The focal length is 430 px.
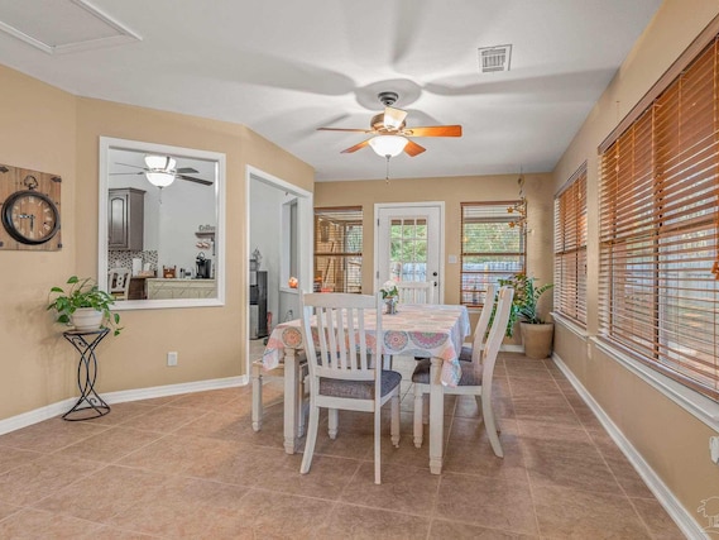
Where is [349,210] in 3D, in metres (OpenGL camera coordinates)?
(-0.15, 0.89, -6.36)

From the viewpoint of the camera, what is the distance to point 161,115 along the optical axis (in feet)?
12.0

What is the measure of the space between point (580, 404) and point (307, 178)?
3.99m

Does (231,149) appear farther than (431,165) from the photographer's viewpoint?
No

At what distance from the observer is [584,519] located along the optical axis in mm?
1902

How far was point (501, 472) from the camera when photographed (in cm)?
234

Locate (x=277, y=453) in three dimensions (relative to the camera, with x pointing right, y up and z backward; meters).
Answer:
(-0.49, -1.10, -2.57)

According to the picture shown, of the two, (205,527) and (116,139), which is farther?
(116,139)

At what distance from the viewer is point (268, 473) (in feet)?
7.62

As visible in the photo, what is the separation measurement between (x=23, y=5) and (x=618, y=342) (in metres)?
4.00

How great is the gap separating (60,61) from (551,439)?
4.07 m

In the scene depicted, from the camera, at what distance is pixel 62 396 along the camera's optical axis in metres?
3.30

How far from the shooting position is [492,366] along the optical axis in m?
2.59

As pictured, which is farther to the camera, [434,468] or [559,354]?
[559,354]

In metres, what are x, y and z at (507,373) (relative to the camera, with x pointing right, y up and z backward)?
(1.56, -1.09, -4.47)

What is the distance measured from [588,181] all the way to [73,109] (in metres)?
4.22

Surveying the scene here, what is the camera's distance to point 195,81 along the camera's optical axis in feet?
10.1

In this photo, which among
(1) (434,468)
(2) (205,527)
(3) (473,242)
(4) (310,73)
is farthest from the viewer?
(3) (473,242)

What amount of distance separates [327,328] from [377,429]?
23.1 inches

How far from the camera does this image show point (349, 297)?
216cm

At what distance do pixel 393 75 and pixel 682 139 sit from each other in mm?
1736

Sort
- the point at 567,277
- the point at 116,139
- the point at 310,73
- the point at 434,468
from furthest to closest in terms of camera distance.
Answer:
1. the point at 567,277
2. the point at 116,139
3. the point at 310,73
4. the point at 434,468

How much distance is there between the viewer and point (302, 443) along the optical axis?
2723mm
